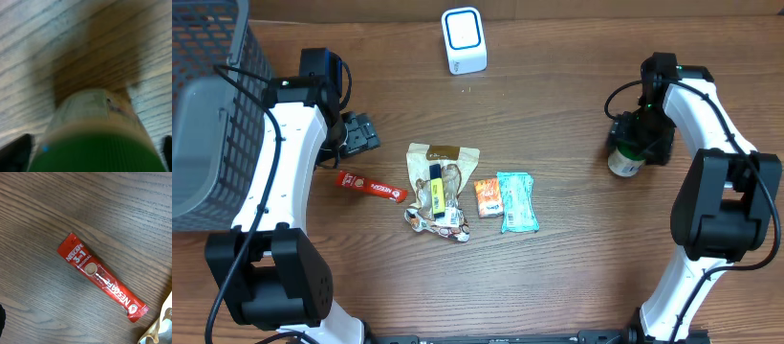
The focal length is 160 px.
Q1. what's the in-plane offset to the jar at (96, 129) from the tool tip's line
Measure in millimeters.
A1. left 1 mm / up 23 mm

